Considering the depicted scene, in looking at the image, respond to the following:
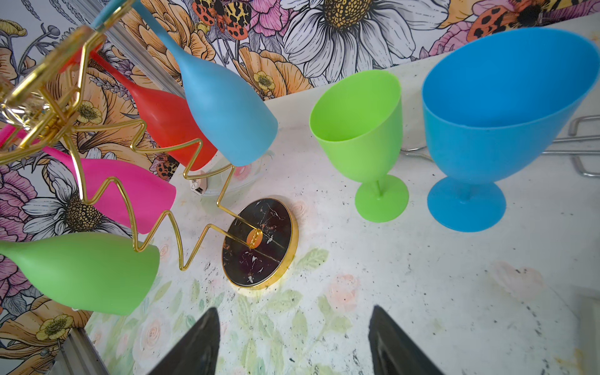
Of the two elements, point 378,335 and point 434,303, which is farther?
point 434,303

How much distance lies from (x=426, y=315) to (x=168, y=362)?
0.256 m

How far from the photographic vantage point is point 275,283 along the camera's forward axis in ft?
1.103

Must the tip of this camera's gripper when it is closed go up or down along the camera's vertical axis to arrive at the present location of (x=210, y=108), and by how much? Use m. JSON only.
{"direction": "up", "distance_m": 0.138}

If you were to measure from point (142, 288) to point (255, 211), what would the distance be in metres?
0.202

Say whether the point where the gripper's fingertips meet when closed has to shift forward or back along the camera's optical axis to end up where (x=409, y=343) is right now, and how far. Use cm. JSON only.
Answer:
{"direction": "back", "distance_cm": 2.4}

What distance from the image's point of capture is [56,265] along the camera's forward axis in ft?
0.662

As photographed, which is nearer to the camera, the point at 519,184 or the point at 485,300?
the point at 485,300

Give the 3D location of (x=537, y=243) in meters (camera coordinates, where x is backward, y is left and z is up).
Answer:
(-0.212, -0.246, -0.042)

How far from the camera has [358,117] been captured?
238 mm

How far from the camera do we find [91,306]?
22.4 centimetres

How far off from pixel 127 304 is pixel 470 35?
2.103 feet

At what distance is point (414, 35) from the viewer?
394 millimetres

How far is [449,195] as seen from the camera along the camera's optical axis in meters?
0.267

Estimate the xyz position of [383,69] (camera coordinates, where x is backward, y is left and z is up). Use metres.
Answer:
(-0.446, -0.190, 0.257)

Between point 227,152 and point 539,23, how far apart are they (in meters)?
0.513

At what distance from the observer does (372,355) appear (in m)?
0.088

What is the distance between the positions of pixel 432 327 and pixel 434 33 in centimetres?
45.2

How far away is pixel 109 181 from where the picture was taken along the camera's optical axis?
0.668 feet

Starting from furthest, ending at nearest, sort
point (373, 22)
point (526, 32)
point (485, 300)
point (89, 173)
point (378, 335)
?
point (373, 22)
point (89, 173)
point (485, 300)
point (526, 32)
point (378, 335)

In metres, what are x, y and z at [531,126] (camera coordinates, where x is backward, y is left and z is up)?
(-0.117, -0.133, 0.038)

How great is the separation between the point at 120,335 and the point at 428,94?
0.681m

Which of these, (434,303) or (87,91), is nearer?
(434,303)

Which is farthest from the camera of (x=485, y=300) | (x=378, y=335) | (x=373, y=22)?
(x=373, y=22)

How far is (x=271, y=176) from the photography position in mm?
460

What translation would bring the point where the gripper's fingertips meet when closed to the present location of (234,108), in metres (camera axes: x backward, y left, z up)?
(-0.130, 0.063, 0.140)

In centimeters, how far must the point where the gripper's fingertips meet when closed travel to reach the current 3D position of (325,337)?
21.1
